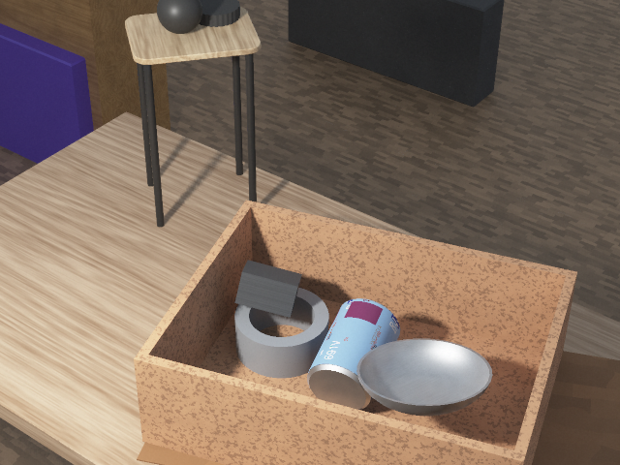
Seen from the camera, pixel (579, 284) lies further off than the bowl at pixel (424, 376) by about 1.3 metres.
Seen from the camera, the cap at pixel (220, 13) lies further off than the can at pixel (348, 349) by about 0.2 metres.
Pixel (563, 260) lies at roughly 2.6 metres from the camera.
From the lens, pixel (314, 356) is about 1.3 metres away.
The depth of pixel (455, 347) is 1.3 metres.
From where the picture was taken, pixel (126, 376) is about 1.3 metres away.
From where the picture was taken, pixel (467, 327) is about 1.4 metres away.
